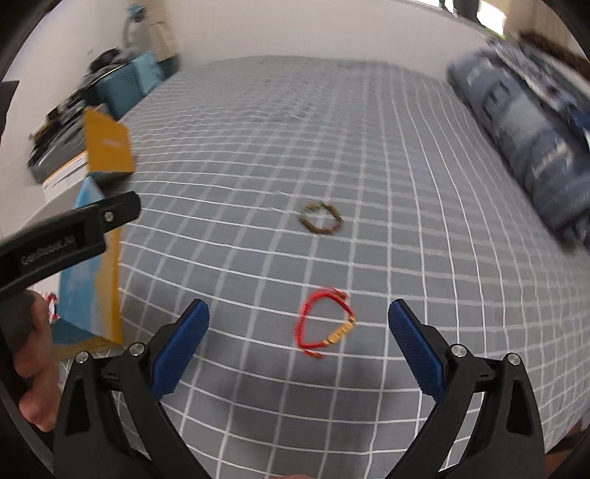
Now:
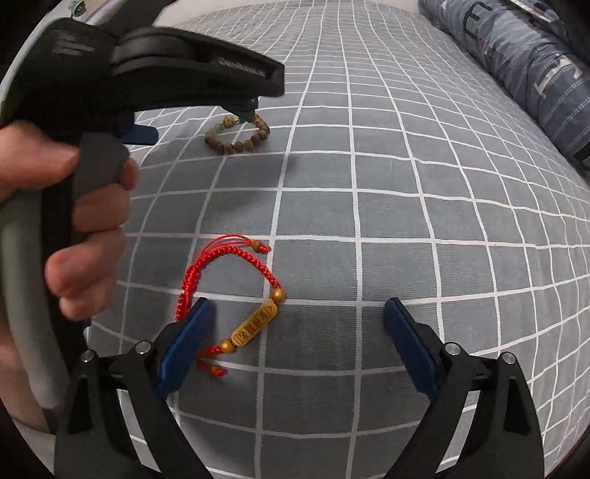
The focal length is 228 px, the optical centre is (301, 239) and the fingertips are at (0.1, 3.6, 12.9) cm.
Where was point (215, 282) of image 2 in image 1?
[318, 311]
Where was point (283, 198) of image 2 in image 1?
[354, 269]
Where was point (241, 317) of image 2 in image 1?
[333, 329]
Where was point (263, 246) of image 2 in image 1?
[344, 295]
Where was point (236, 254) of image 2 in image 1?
[330, 298]
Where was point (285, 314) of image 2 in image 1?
[354, 328]
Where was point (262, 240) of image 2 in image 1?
[343, 292]
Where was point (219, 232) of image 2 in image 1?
[319, 284]
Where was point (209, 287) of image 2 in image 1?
[315, 313]
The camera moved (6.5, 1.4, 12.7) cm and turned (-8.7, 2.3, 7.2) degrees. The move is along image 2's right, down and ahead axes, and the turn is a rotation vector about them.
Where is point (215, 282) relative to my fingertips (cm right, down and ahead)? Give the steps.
Same point in image 1: (318, 311)
Lens distortion: too large to triangulate
Estimated depth ≈ 11.9 cm
Right of the camera ≈ -4.8 cm
Down from the camera ≈ 2.4 cm
Offset = (right, down, depth) − fingertips = (-4.8, 2.4, 11.9) − (0.1, 3.6, 12.9) = (-4.9, -1.2, -1.0) cm
Between the fingers? maybe
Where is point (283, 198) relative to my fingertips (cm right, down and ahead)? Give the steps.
Same point in image 1: (354, 269)
Lens distortion: small
Corrected for the turn = (354, 269) rotated by (8.7, -2.3, -7.2) degrees = (345, 228)
Disparity in x = 345 − 283 = 62 px
Pixels from centre = 345 − 301 = 44 px
Depth = (focal length × move right − pixels from centre × move ahead) / disparity = (228 × 6.5 − 44 × 12.7) / 62 = (1482 − 558.8) / 62 = 923.2 / 62 = 14.9 cm
Right of the camera = (x − centre x) × depth / focal length = (283 − 301) × 14.9 / 228 = -1.2 cm
Down from the camera = (y − centre y) × depth / focal length = (198 − 239) × 14.9 / 228 = -2.7 cm
Offset = (right, down, depth) − fingertips = (-1.2, -2.7, 14.9) − (0.1, 3.6, 12.9) = (-1.3, -6.3, 2.0) cm
Between the fingers? no
